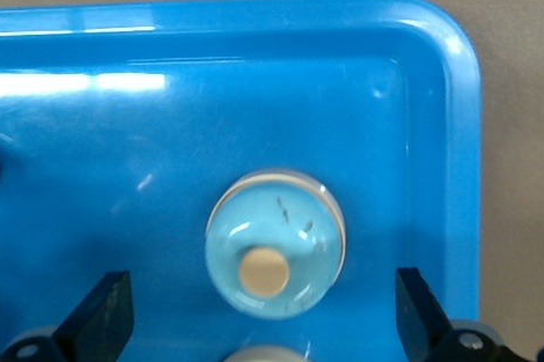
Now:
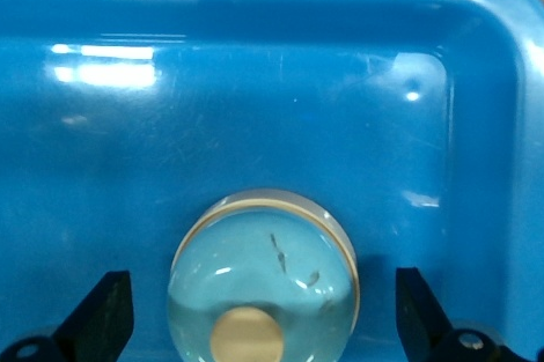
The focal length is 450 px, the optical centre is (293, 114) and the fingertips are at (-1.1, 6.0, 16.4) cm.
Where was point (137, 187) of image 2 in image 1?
[176, 172]
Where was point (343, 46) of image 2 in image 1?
[325, 60]
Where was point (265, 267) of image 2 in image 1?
[274, 220]
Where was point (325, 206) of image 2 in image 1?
[318, 177]
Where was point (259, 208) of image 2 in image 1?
[268, 182]
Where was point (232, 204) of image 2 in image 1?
[248, 179]
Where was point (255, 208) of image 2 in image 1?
[264, 182]
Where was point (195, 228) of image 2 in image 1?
[223, 198]
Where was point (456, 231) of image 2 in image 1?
[414, 196]
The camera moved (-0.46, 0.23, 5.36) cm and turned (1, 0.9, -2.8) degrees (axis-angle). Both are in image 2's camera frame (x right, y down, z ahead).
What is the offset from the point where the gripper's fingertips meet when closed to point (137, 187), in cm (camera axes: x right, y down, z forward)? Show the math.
Same point in image 1: (176, 172)
Lens distortion: small
Corrected for the turn = (176, 172) rotated by (-1, -0.9, 2.8) degrees = (165, 174)
Parallax in x = 165 − 137 = 28 px
Pixels from centre = 165 − 293 = -128 px
Depth = (focal length × move right − pixels from centre × move ahead) ÷ parallax = (450 × (-0.46) − (-128) × 5.36) ÷ 28 = (-207 − (-686.08)) ÷ 28 = 479.08 ÷ 28 = 17.1 cm
Right of the camera = (x − centre x) × depth ÷ focal length = (137 − 293) × 17.1 ÷ 450 = -5.9 cm
Down from the camera = (y − centre y) × depth ÷ focal length = (187 − 114) × 17.1 ÷ 450 = 2.8 cm
From the fingertips = (right, down, depth) − fingertips = (-5.9, 2.8, 17.1) − (-1.1, 6.0, 16.4) = (-4.8, -3.2, 0.7) cm
Between the fingers? no
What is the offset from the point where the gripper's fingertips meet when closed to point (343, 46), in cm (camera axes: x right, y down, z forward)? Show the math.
Same point in image 1: (325, 60)
Lens distortion: small
Corrected for the turn = (325, 60) rotated by (-1, -0.9, 2.8) degrees = (320, 69)
Parallax in x = 320 − 343 = -23 px
Pixels from centre = 320 − 293 = 27 px
Depth = (focal length × move right − pixels from centre × move ahead) ÷ parallax = (450 × (-0.46) − 27 × 5.36) ÷ (-23) = (-207 − 144.72) ÷ (-23) = -351.72 ÷ (-23) = 15.3 cm
Right of the camera = (x − centre x) × depth ÷ focal length = (343 − 293) × 15.3 ÷ 450 = 1.7 cm
Down from the camera = (y − centre y) × depth ÷ focal length = (46 − 114) × 15.3 ÷ 450 = -2.3 cm
From the fingertips = (right, down, depth) − fingertips = (1.7, -2.3, 15.3) − (-1.1, 6.0, 16.4) = (2.8, -8.3, -1.1) cm
Between the fingers? no
